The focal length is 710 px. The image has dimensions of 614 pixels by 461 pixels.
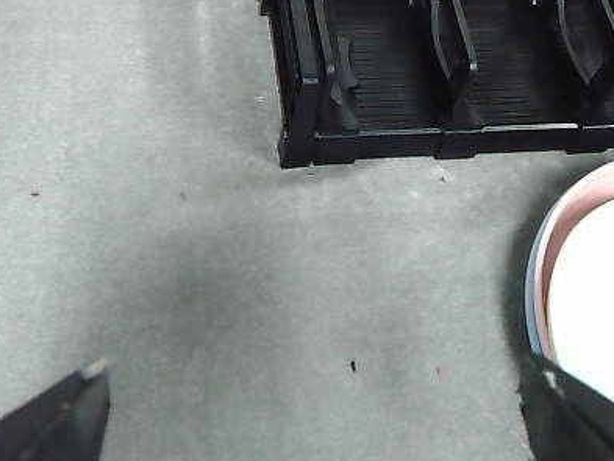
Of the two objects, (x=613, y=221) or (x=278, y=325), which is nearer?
(x=278, y=325)

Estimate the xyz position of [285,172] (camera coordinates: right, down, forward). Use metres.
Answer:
(-0.012, -0.032, 0.385)

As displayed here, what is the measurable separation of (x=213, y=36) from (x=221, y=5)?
2.4 cm

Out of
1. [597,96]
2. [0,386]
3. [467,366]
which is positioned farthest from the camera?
[597,96]

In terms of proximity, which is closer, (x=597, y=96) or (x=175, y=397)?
(x=175, y=397)

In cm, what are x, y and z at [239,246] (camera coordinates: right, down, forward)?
(-3.4, 0.8, 36.3)

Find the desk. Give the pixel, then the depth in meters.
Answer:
[38, 146], 0.370 meters

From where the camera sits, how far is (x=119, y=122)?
0.383 metres

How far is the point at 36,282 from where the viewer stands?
34.1 centimetres

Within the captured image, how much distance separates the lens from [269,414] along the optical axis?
1.085 feet

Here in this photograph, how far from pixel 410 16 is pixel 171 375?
0.841ft

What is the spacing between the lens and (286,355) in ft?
1.125

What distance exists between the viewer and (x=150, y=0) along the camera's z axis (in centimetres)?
41.9

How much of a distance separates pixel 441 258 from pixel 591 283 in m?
0.083

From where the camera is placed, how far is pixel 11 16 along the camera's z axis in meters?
0.401

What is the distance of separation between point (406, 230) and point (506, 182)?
7.0 cm

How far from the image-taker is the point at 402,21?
0.432 meters

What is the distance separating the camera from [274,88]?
0.407 m
